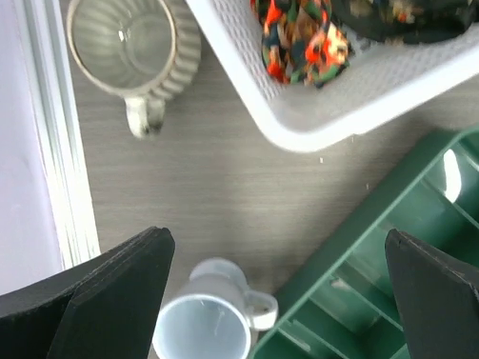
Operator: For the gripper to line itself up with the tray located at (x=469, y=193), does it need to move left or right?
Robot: right
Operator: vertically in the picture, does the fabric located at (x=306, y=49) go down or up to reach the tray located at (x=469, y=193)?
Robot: down
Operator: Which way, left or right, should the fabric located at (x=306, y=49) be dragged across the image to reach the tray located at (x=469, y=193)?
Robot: right
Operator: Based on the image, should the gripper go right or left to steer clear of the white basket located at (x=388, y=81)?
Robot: left
